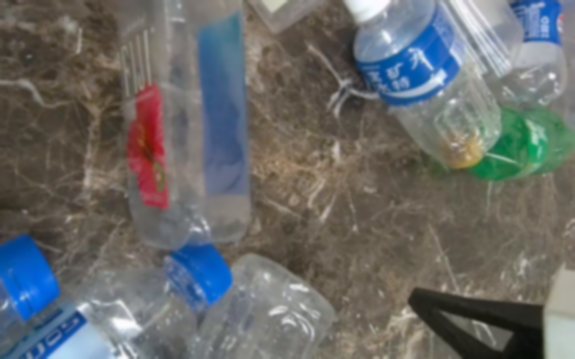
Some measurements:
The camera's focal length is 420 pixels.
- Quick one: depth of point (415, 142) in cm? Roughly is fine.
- 38 cm
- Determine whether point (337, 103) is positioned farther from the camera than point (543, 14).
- Nope
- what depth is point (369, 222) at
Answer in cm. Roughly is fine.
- 34 cm
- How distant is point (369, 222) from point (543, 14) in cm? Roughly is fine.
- 26 cm
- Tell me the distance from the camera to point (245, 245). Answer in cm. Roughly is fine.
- 27 cm
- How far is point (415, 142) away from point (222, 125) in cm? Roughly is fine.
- 24 cm
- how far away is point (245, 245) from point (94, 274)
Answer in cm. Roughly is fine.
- 10 cm
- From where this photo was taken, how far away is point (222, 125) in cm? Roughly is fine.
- 19 cm
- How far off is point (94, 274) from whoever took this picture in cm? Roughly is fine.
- 20 cm
